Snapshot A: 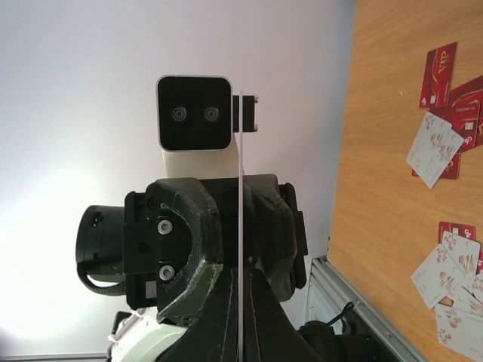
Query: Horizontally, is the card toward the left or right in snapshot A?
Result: Right.
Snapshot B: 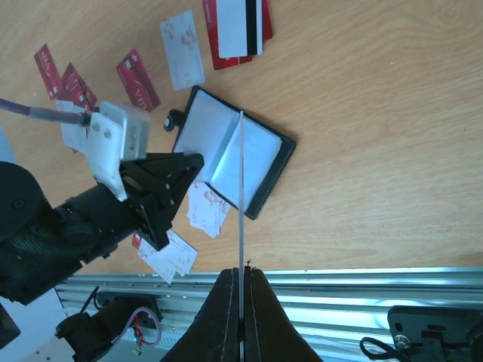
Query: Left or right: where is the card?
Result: Left.
